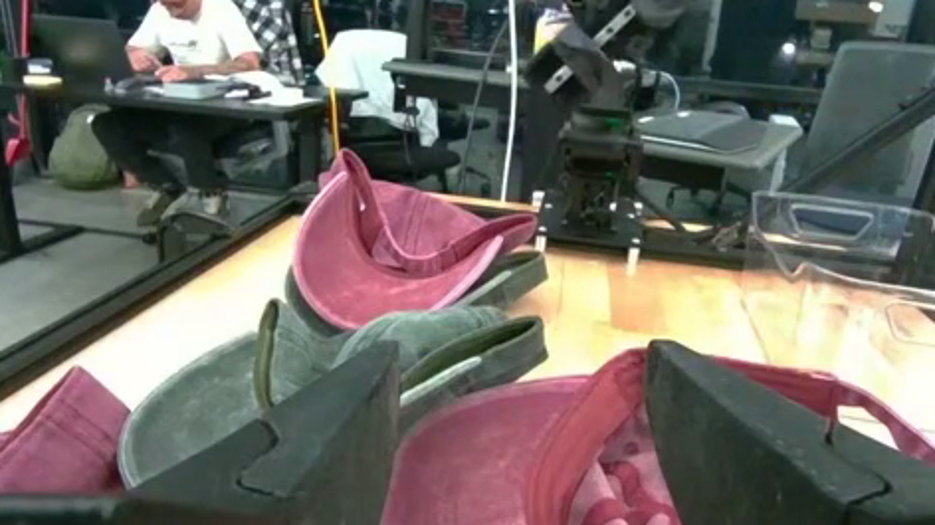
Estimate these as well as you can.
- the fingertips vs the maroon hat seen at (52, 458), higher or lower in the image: higher
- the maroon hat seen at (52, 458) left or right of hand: left
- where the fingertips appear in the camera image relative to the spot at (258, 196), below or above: below
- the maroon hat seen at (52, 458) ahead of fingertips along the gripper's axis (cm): 15.8
